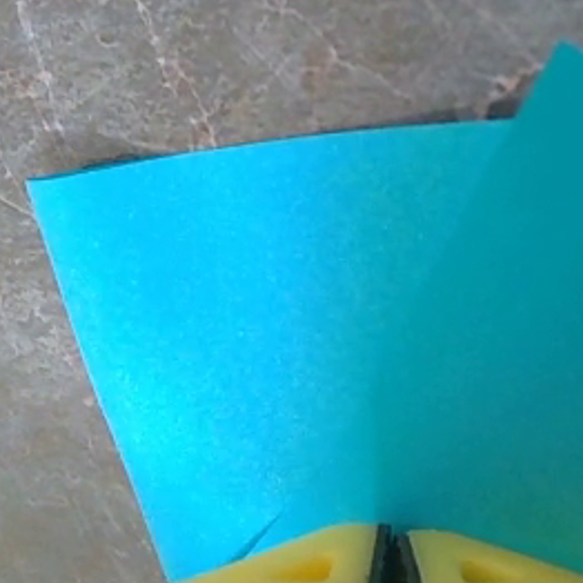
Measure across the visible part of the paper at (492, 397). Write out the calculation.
True size ≈ 4.1 cm
Opposite edges: (410, 128), (541, 558)
Size in the image = √((541 - 410)² + (558 - 128)²) = 450 px
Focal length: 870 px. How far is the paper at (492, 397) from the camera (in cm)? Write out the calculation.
Depth = focal length · true size / size in the image = 870 · 4.1 / 450 = 7.9 cm
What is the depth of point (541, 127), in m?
0.07
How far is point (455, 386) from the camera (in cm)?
7.9
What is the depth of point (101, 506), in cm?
12.9
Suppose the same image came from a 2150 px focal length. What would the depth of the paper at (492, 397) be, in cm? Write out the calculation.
Depth = focal length · true size / size in the image = 2150 · 4.1 / 450 = 19.6 cm
